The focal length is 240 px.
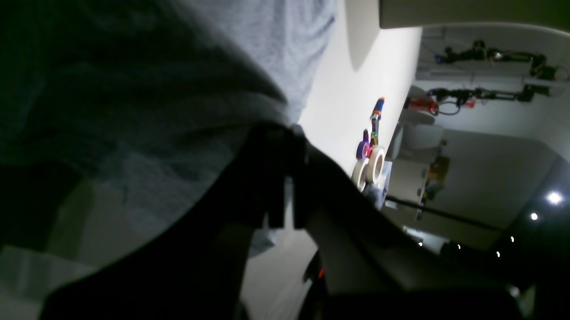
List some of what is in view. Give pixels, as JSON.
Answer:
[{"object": "cloth", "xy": [134, 111]}]

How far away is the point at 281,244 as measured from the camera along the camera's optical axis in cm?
40.1

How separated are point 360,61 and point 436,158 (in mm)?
3947

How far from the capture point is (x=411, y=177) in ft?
13.44

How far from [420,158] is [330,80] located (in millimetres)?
4073

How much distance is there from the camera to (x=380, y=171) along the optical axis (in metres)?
0.83

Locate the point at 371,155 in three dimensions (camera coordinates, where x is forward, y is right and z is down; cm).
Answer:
(76.3, 26.8, -1.5)

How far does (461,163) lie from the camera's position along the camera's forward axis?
373.0cm

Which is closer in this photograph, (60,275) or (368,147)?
(60,275)

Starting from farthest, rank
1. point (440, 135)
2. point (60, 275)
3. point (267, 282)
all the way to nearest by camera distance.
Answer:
1. point (440, 135)
2. point (267, 282)
3. point (60, 275)

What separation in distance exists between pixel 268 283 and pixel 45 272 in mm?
311

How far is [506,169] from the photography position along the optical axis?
11.427ft

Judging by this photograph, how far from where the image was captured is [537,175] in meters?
3.32

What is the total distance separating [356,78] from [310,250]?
403mm

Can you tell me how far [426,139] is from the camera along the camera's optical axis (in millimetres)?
3767

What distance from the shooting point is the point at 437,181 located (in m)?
3.99

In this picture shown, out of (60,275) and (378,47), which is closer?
(60,275)

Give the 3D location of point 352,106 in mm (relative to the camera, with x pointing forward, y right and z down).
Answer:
(575, 157, -126)
